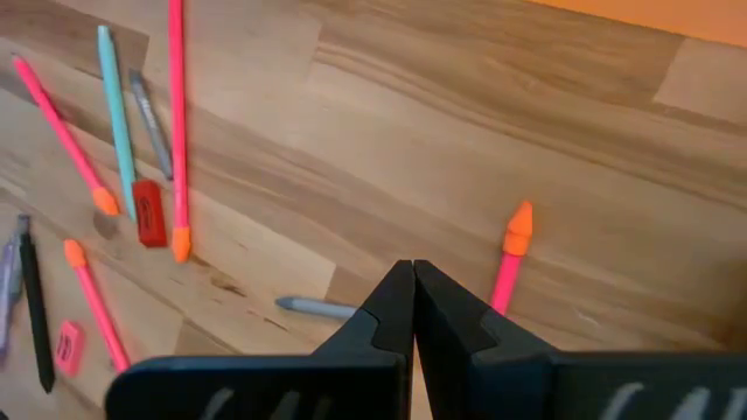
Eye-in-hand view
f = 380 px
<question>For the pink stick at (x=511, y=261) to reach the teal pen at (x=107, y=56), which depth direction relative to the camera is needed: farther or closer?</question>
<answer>farther</answer>
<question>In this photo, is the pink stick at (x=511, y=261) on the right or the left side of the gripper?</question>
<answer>right</answer>
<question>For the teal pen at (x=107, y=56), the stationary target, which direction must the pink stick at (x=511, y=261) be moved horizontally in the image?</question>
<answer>left</answer>
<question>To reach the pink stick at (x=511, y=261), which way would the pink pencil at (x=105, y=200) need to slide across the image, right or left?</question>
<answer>right</answer>
